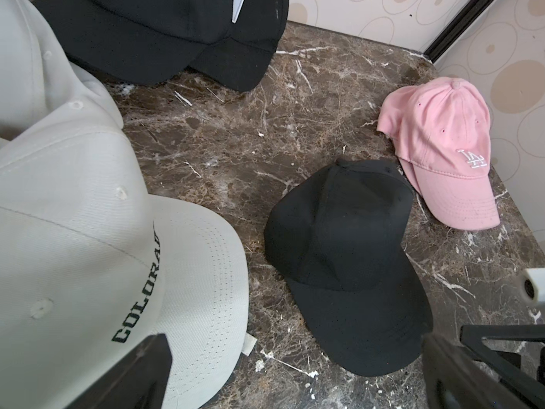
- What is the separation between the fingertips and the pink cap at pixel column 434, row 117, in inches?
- 16.9 in.
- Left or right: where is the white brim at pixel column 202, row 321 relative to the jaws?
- Left.
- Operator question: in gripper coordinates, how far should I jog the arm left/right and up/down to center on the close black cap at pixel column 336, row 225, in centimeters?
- 4.1 cm to the right; 4.3 cm down.
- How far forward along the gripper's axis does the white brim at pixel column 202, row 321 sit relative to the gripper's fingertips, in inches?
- 3.7 in.
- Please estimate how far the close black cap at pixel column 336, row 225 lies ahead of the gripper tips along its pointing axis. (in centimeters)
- 14.7 cm.
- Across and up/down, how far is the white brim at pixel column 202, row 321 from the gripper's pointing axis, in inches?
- 3.1 in to the left; 4.0 in down.
